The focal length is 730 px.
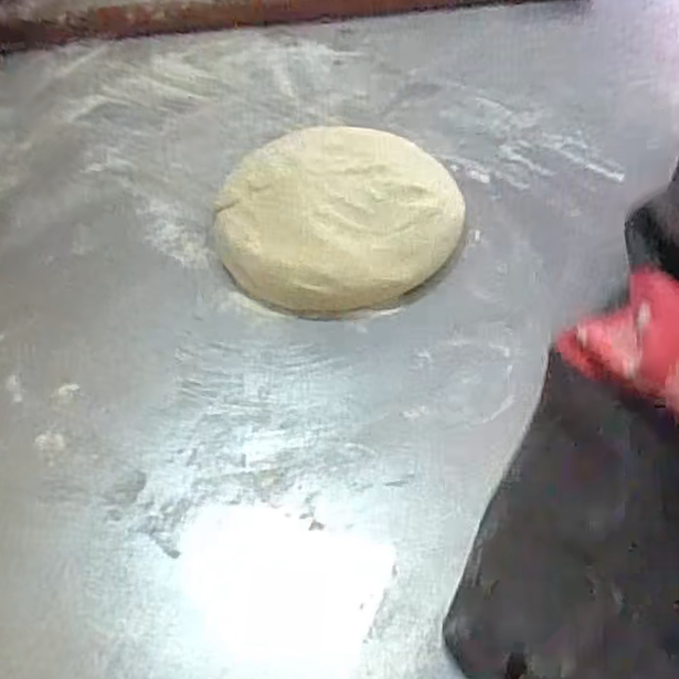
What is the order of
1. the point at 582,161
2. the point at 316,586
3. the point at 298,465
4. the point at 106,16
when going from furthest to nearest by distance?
the point at 106,16, the point at 582,161, the point at 298,465, the point at 316,586

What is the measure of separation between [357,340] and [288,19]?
490 millimetres

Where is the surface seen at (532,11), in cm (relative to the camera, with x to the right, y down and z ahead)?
(22.8, -38.0, 90.8)

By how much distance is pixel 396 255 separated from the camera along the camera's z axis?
1.946 feet

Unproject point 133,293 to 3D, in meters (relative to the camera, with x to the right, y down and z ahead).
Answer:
(-0.177, -0.037, 0.642)

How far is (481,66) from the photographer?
83.6 centimetres

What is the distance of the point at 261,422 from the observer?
21.25 inches

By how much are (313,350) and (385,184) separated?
0.507 ft

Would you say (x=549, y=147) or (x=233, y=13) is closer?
(x=549, y=147)

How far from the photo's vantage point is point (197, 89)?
830 mm

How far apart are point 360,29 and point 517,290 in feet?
1.473

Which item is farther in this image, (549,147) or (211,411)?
(549,147)

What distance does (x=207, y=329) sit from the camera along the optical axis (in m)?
0.607

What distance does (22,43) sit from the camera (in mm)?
893

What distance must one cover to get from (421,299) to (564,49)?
17.33 inches

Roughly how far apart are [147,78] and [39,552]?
56.5cm

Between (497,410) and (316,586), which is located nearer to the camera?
(316,586)

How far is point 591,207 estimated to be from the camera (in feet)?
2.239

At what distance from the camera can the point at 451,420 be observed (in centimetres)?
53.2

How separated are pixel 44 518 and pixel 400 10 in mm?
719

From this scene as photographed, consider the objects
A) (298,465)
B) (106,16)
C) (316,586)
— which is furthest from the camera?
(106,16)

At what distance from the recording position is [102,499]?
1.647ft

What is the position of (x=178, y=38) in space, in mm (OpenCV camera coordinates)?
(-183, -340, 890)
